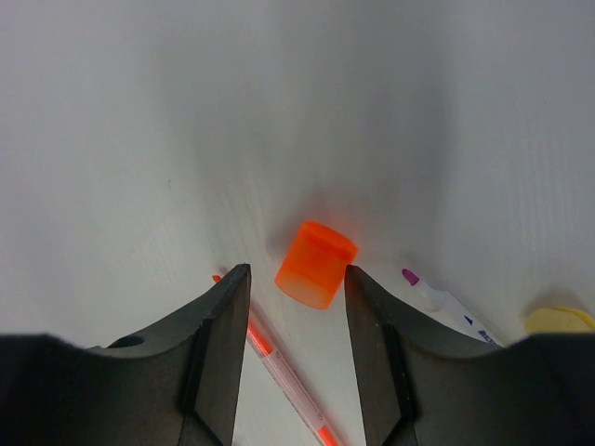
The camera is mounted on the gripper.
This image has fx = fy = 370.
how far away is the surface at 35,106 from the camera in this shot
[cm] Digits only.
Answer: 16.5
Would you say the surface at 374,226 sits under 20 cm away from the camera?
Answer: yes
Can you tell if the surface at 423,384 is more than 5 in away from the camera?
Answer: no
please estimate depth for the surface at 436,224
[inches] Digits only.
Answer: 5.8
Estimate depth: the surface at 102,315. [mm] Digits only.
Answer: 195
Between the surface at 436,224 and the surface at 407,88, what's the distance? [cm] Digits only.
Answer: 5.5
